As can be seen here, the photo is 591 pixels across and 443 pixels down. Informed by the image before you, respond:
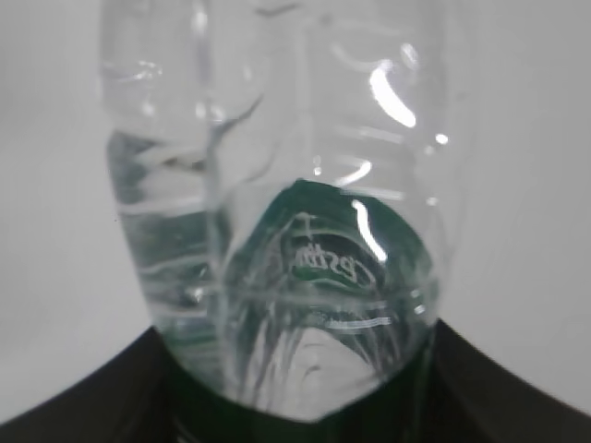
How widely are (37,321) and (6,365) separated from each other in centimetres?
2.3

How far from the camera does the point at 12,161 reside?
0.20 meters

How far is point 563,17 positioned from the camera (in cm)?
27.8

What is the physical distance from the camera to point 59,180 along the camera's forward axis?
0.23 m

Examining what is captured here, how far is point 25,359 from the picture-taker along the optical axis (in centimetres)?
21.3

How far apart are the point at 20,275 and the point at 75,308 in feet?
0.14

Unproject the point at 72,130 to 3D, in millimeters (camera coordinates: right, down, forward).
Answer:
(-120, -39, 243)

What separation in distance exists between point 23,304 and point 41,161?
68 mm

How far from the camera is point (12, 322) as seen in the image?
206 millimetres

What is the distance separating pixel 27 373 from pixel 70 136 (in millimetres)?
119

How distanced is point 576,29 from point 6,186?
32.2 centimetres

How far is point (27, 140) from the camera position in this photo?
0.21m

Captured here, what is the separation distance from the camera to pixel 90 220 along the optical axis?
10.16 inches

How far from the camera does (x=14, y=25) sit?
0.655 ft

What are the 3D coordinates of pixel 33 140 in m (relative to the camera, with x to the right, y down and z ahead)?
(-0.125, -0.030, 0.216)

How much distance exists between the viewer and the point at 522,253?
271 millimetres

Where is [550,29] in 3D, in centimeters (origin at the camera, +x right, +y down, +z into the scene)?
(15.4, -10.6, 27.8)

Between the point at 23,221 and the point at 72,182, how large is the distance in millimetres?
39
